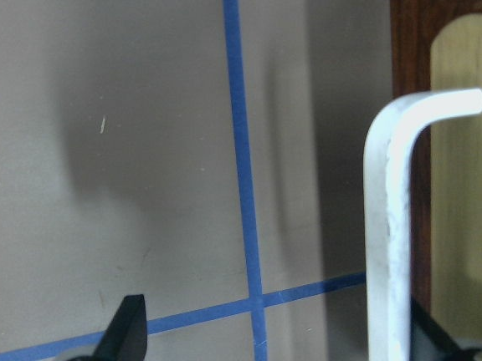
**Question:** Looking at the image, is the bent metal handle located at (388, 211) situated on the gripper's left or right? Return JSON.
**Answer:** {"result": "right"}

